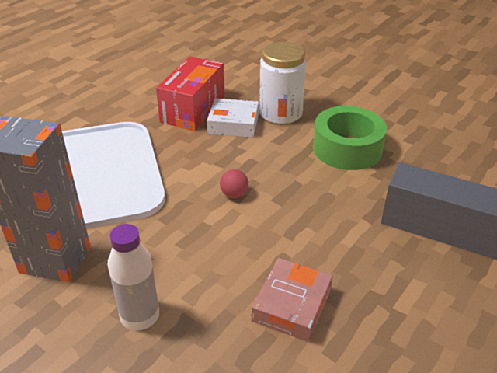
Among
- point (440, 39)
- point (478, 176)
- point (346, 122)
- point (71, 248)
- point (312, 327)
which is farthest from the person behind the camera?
point (440, 39)

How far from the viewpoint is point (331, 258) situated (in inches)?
29.73

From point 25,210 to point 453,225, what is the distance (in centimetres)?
53.7

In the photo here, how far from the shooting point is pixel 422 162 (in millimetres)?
917

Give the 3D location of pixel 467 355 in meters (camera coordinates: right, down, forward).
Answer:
(0.247, 0.191, 0.642)

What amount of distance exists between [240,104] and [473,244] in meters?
0.452

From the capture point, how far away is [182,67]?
1.010 metres

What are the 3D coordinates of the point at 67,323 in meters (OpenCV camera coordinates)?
(-0.214, 0.163, 0.673)

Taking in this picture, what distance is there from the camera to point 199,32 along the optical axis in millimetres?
1284

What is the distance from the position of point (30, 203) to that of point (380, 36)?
2.958ft

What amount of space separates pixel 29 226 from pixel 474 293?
54.9 centimetres

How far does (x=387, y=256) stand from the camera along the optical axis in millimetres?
758

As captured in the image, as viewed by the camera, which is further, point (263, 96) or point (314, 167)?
point (263, 96)

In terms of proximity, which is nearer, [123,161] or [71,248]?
[71,248]

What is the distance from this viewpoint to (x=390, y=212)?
786 mm

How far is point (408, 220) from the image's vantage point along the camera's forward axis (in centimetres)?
77.9

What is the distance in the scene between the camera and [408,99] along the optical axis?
3.498ft
